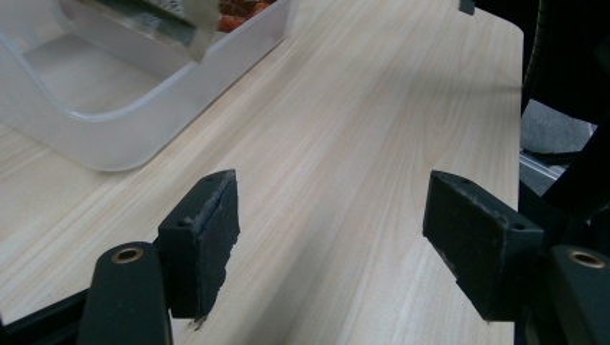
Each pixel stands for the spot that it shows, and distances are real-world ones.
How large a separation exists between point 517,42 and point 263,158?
392 mm

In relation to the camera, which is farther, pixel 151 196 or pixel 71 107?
pixel 71 107

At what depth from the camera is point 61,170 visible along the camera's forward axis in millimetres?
166

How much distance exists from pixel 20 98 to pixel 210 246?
0.119m

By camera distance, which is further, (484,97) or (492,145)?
(484,97)

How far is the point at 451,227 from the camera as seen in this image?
0.088 metres

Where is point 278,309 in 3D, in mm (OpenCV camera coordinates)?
(-13, 65, 148)

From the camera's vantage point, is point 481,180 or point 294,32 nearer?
point 481,180

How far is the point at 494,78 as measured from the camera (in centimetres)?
32.8

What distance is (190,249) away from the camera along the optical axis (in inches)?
2.61

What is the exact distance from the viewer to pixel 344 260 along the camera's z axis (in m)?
0.170

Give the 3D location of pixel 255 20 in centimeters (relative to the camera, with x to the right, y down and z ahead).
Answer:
(-3.2, -9.7, 19.8)

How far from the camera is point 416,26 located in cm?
36.1

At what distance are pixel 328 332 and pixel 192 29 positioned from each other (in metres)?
0.151

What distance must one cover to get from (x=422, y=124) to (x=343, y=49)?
10.6 centimetres

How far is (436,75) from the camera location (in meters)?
0.305

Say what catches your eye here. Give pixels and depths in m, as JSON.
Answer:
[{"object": "tub", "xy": [108, 137], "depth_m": 0.137}]

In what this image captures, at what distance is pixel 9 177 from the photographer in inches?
6.21
